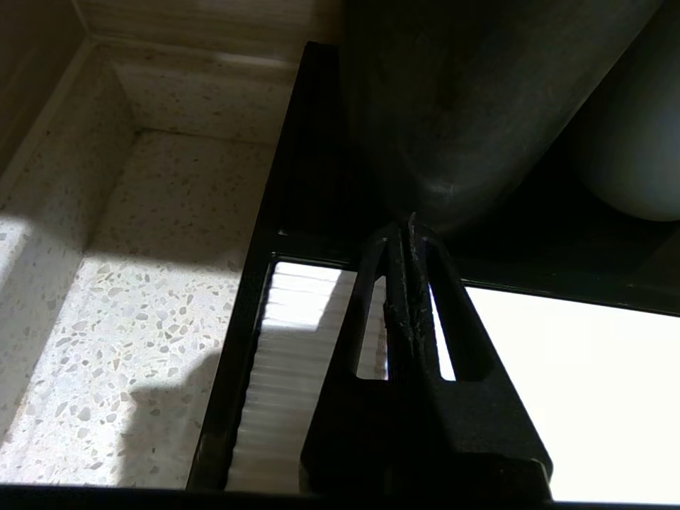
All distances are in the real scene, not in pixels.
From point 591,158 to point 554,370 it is 3 inches.
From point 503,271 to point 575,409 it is 2 inches.
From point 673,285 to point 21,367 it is 9 inches.
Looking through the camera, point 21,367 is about 7 inches away.
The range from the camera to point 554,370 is 5 inches.
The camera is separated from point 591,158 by 6 inches.
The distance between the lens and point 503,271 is 6 inches.
